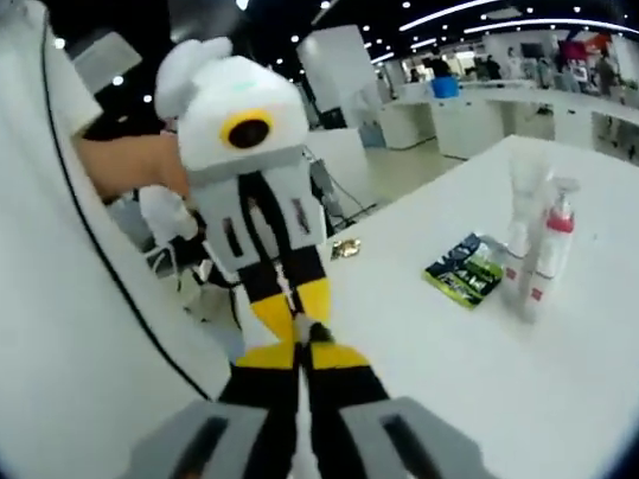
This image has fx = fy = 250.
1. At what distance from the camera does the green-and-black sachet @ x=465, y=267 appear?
34.3 centimeters
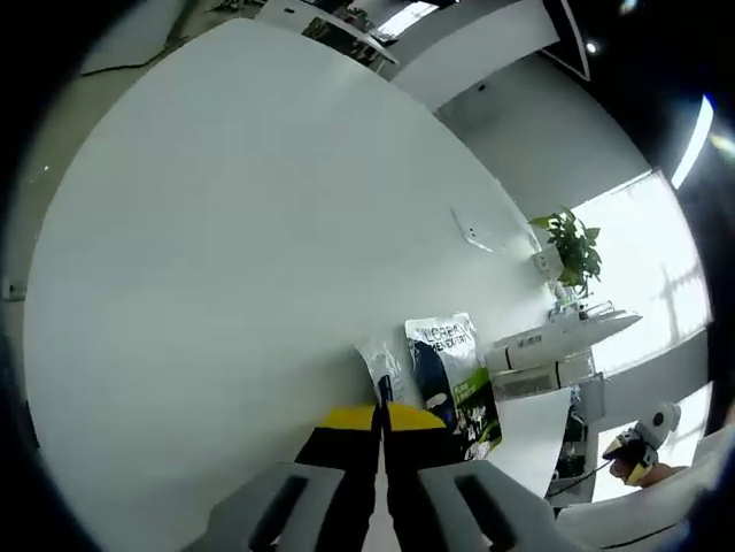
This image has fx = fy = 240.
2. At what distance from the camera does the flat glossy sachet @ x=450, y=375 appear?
18.8 centimeters
